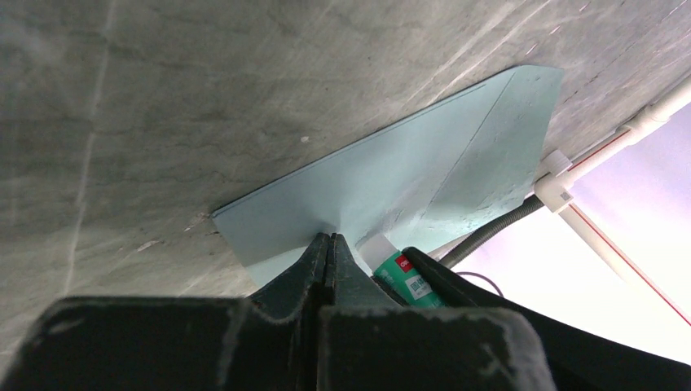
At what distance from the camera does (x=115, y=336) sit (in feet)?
0.104

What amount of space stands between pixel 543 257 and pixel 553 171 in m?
0.512

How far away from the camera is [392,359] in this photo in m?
0.031

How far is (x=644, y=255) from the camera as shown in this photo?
26.83 inches

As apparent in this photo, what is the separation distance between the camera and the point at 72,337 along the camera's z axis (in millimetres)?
32

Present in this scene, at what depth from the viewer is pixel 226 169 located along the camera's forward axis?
3.04 inches

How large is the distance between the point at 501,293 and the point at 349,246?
779 mm

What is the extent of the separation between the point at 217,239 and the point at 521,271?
2.790 feet

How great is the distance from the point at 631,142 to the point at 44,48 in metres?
0.664

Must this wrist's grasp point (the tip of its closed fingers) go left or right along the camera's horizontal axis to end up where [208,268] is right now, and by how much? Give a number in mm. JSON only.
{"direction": "left", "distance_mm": 38}

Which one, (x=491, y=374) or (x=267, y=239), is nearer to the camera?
(x=491, y=374)

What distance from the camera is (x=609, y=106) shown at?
31.3 cm

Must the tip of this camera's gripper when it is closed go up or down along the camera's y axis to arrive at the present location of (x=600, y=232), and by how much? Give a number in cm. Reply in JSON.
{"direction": "down", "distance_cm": 2.9}

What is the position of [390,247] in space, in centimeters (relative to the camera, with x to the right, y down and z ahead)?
(2.5, 2.7, 18.9)

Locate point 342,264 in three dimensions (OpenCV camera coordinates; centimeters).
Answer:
(-0.1, 2.0, 10.4)

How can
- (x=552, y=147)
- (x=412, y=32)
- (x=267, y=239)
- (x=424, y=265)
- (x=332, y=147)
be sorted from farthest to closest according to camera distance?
1. (x=552, y=147)
2. (x=424, y=265)
3. (x=267, y=239)
4. (x=332, y=147)
5. (x=412, y=32)

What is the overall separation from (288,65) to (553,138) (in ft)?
0.946

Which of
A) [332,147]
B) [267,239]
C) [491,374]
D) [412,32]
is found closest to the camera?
[491,374]

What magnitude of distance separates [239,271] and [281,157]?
0.211 ft

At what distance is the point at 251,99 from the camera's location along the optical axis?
0.211ft

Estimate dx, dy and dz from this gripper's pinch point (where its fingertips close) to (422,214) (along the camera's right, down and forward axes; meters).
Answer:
(0.054, -0.007, 0.067)

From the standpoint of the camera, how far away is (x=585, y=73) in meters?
0.178

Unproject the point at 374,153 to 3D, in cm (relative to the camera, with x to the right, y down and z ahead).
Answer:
(0.9, -1.4, 11.1)

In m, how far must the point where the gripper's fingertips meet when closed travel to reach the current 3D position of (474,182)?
0.105

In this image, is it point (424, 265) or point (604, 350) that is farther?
point (424, 265)

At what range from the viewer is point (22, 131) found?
4.6cm

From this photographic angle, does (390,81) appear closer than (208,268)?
Yes
